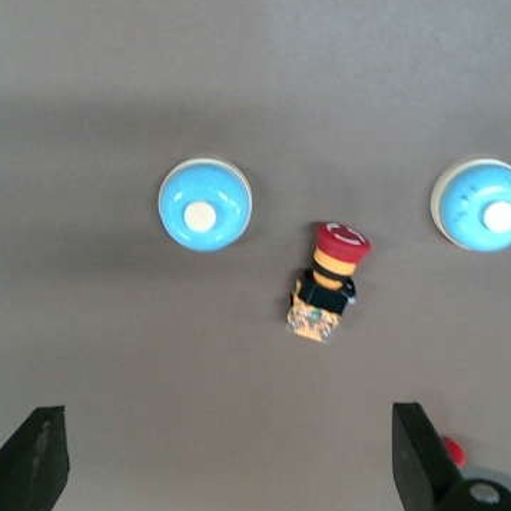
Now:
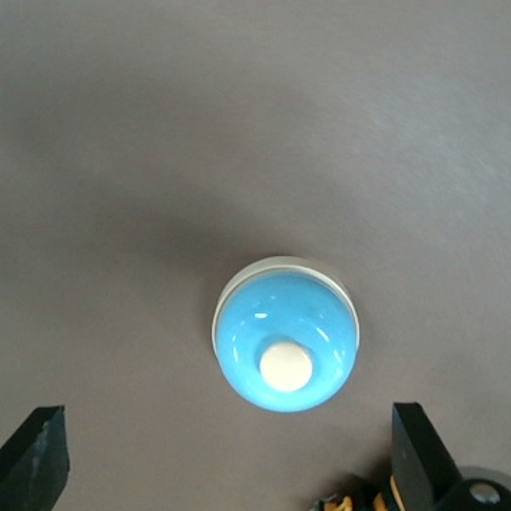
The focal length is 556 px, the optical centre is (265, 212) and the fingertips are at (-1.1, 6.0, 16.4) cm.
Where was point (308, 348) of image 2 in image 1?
[207, 201]
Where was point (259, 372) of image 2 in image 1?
[189, 227]
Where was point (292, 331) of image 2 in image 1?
[195, 196]
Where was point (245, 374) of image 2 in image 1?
[184, 232]
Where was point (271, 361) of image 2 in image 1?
[191, 217]
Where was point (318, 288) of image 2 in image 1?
[205, 167]
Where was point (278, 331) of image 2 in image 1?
[188, 200]
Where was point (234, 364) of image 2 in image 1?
[173, 229]
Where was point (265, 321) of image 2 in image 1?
[181, 198]
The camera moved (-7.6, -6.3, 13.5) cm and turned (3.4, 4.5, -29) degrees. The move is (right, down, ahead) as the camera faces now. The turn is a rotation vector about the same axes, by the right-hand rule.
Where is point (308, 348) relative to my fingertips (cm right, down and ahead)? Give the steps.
Match in image 1: (207, 201)
Lens distortion: small
Without the rotation = (207, 201) rotated by (-3.4, -4.5, 29) degrees = (169, 195)
Disparity in y = 195 − 348 = -153 px
Pixels from centre = 195 − 212 = -17 px
Depth = (focal length × move down − pixels from centre × move ahead) ÷ disparity = (556 × (-6.3) − (-17) × 13.5) ÷ (-153) = (-3502.8 − (-229.5)) ÷ (-153) = -3273.3 ÷ (-153) = 21.4 cm
Right of the camera = (x − centre x) × depth ÷ focal length = (308 − 265) × 21.4 ÷ 556 = 1.7 cm
Down from the camera = (y − centre y) × depth ÷ focal length = (348 − 212) × 21.4 ÷ 556 = 5.2 cm
Offset = (right, down, depth) − fingertips = (1.7, 5.2, 21.4) − (-1.1, 6.0, 16.4) = (2.8, -0.8, 5.0) cm
Between the fingers? no
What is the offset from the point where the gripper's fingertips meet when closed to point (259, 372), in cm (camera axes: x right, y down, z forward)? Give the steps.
Match in image 1: (189, 227)
Lens distortion: small
Without the rotation = (189, 227) rotated by (-3.4, -4.5, 29) degrees = (140, 209)
Disparity in y = 209 − 372 = -163 px
Pixels from centre = 209 − 212 = -3 px
Depth = (focal length × move down − pixels from centre × move ahead) ÷ disparity = (556 × (-6.3) − (-3) × 13.5) ÷ (-163) = (-3502.8 − (-40.5)) ÷ (-163) = -3462.3 ÷ (-163) = 21.2 cm
Right of the camera = (x − centre x) × depth ÷ focal length = (259 − 265) × 21.2 ÷ 556 = -0.2 cm
Down from the camera = (y − centre y) × depth ÷ focal length = (372 − 212) × 21.2 ÷ 556 = 6.1 cm
Offset = (right, down, depth) − fingertips = (-0.2, 6.1, 21.2) − (-1.1, 6.0, 16.4) = (0.9, 0.1, 4.8) cm
Between the fingers? no
